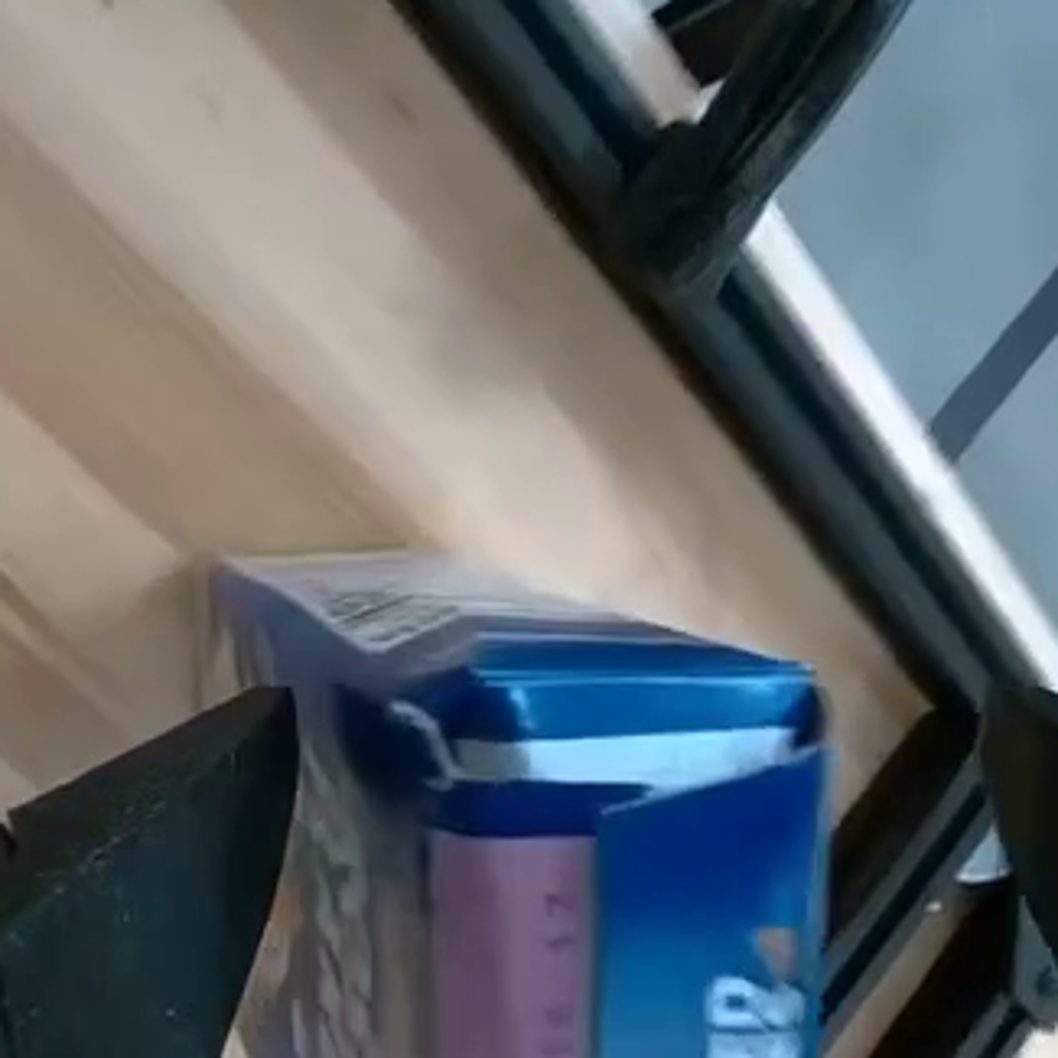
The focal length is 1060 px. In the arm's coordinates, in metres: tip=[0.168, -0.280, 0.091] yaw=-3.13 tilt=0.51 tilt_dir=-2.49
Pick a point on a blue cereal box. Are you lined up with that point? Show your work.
Blue cereal box: at (532, 838)
Spot straight below the gripper: (658, 721)
Error right in the image ≈ -0.022 m
Error up in the image ≈ -0.003 m
Image right, in the arm's axes = (cos(yaw), sin(yaw)) = (cos(-3.13), sin(-3.13)) = (-1.000, -0.012)
Image up, in the arm's axes = (-sin(yaw), cos(yaw)) = (0.012, -1.000)
Move = error right × image right + error up × image up = -0.022 × (-1.000, -0.012) + (-0.003) × (0.012, -1.000) = (0.022, 0.003) m
Goal = tip + move = (0.168, -0.280) + (0.022, 0.003) = (0.190, -0.277) m
Distance to move = √(0.022² + 0.003²) = 0.022 m
Lined up (within 0.02 m)? 0.022 ≥ 0.02, so no
